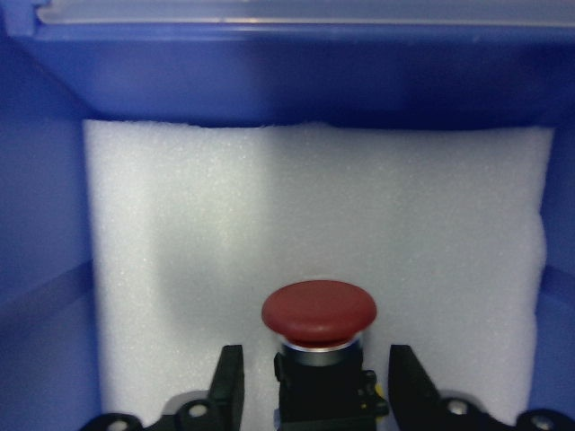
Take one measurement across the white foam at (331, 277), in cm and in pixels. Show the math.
Physical size: about 16.9 cm
Edge pixels: (97, 274), (538, 281)
Size in pixels = sqrt((538 - 97)^2 + (281 - 274)^2) = 441 px
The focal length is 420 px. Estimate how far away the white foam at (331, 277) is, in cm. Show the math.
Depth = focal length * physical size / size in pixels = 420 * 16.9 / 441 = 16.1 cm
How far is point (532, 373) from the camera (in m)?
0.165
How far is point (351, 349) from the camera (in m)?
0.133
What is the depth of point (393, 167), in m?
0.154
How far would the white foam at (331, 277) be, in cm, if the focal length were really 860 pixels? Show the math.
Depth = focal length * physical size / size in pixels = 860 * 16.9 / 441 = 33.0 cm
